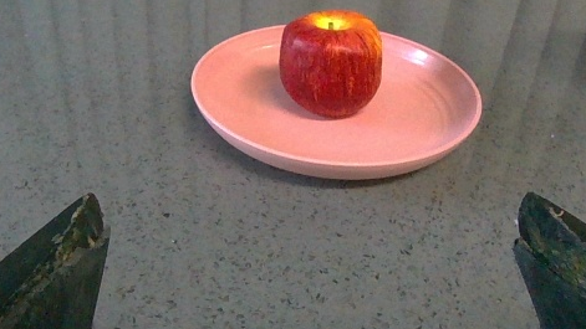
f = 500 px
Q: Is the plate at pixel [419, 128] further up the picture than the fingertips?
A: Yes
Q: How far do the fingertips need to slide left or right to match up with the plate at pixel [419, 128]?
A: 0.100 meters right
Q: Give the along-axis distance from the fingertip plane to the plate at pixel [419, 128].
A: Around 0.199 meters
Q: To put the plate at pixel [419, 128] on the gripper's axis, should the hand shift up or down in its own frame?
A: Down
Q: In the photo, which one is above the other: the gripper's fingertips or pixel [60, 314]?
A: The gripper's fingertips
